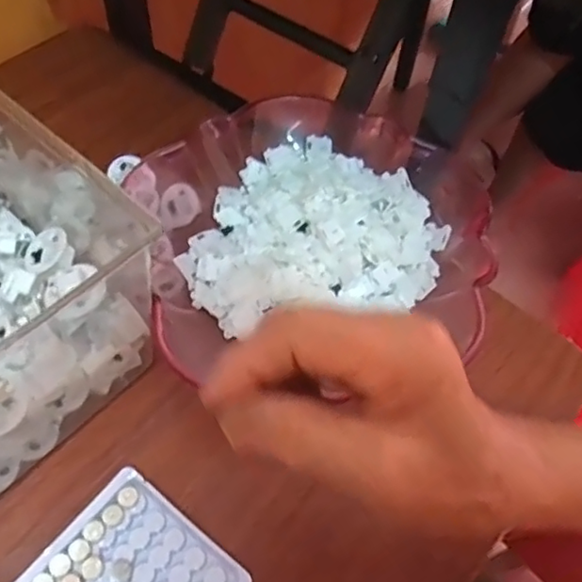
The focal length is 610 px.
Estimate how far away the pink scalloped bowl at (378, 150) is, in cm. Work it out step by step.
Opposite edges: (125, 189), (485, 191)
True span ~ 25.9 cm
Span in pixels = sqrt((485 - 125)**2 + (191 - 189)**2) = 360 px
Depth = focal length * true span / span in pixels = 610 * 25.9 / 360 = 43.9 cm
